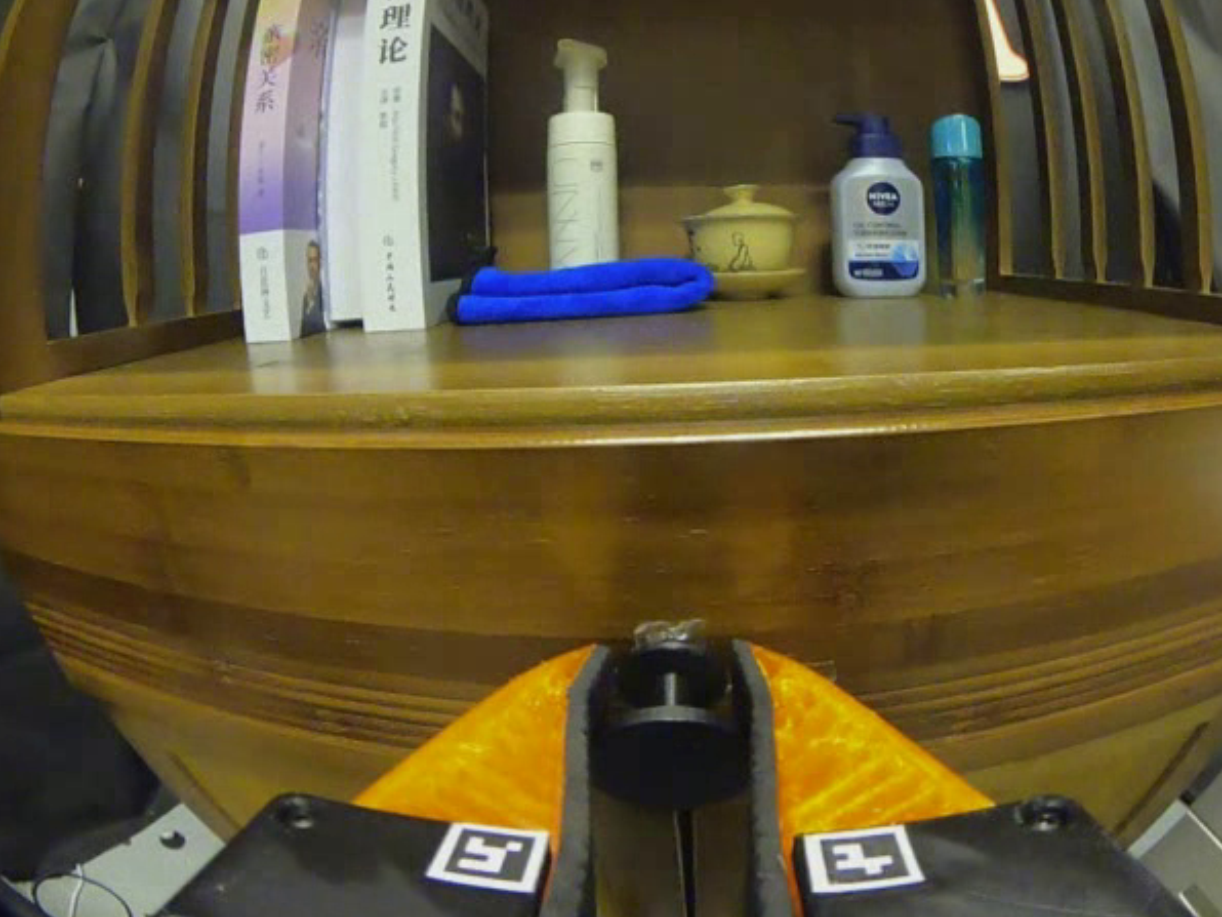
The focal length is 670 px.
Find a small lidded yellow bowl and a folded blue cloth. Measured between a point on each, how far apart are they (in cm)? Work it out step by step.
Small lidded yellow bowl: pixel (747, 238), depth ≈ 40.3 cm
Folded blue cloth: pixel (585, 290), depth ≈ 34.3 cm
Offset across the image ≈ 10.1 cm
Depth offset = 40.3 - 34.3 = 6.0 cm
Total distance = √(offset across the image² + depth offset²) = √(10.1² + 6.0²) = 11.7 cm
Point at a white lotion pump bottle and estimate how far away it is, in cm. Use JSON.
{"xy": [878, 208], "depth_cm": 40.3}
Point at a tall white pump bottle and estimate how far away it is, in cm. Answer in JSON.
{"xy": [583, 161], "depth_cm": 38.0}
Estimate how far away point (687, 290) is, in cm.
34.8
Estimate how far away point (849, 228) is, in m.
0.41
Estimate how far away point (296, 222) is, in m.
0.30
